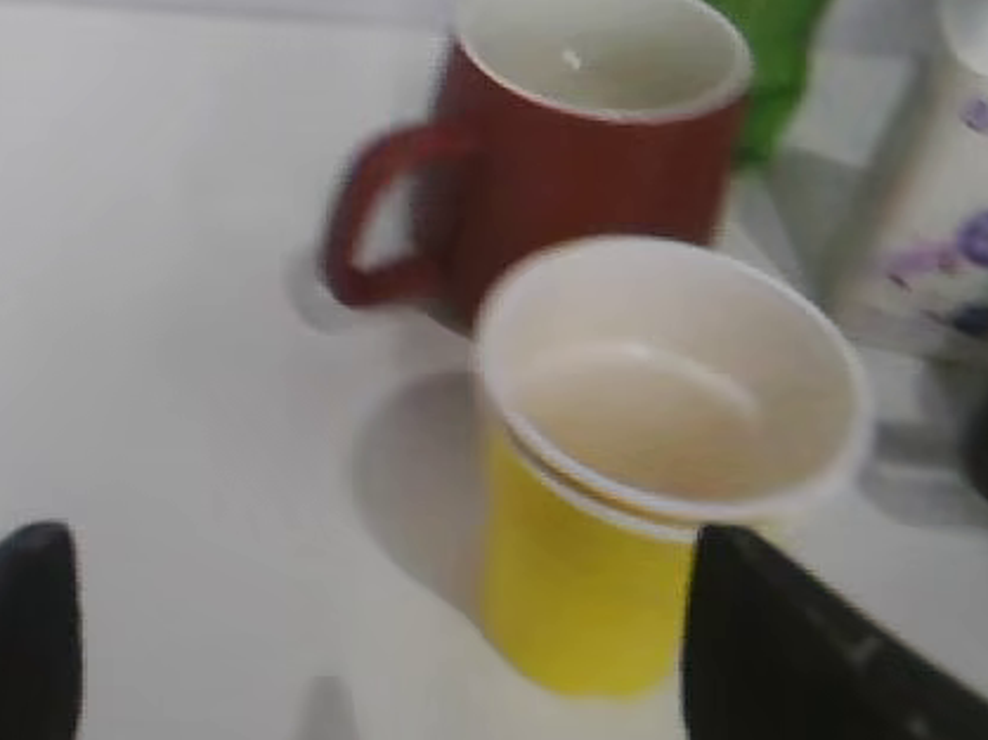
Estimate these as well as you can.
Depth-wise, along the approach, the cup at pixel (559, 152) lies in front of the fingers by one hundred eighty-six millimetres.
For a straight-on approach to the cup at pixel (559, 152), shift the end effector forty-nine millimetres to the right and two millimetres up.
